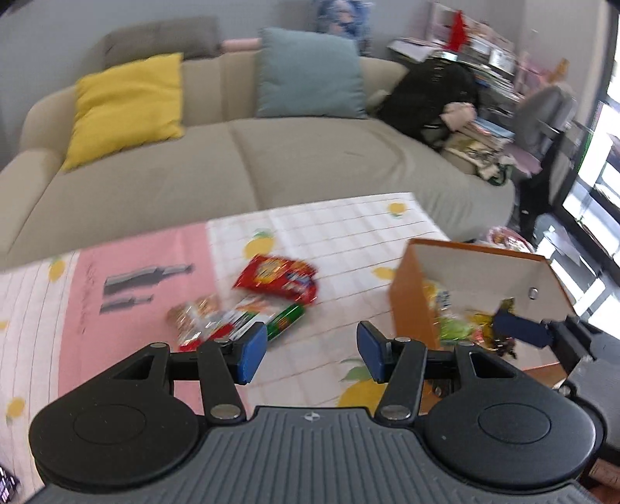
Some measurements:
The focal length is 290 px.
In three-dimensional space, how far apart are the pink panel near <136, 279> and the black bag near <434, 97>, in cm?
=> 115.9 cm.
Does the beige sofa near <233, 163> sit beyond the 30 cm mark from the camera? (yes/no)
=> Yes.
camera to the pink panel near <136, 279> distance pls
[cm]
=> 44.5 cm.
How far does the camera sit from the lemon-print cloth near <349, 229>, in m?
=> 0.594 m.
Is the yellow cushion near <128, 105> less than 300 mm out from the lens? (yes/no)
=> No.
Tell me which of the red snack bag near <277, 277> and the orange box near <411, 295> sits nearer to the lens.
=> The orange box.
